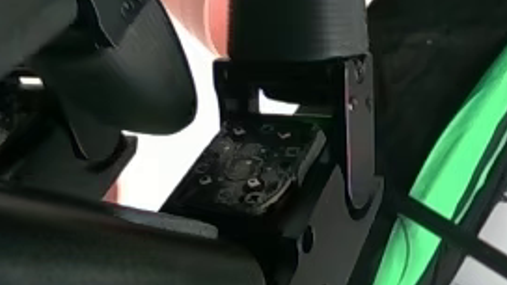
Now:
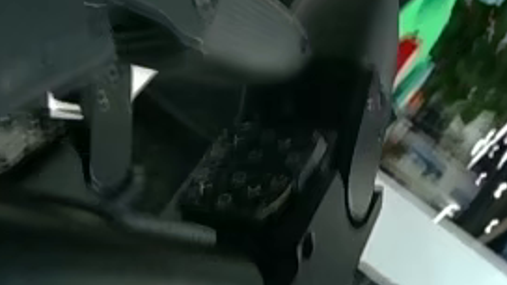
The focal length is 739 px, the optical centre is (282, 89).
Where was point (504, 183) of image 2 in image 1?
out of view
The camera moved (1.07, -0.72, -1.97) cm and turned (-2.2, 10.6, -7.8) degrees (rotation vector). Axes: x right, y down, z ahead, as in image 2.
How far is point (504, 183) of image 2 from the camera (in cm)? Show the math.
In image 1: out of view, so can't triangulate
Depth by eye ≈ 523.6 cm
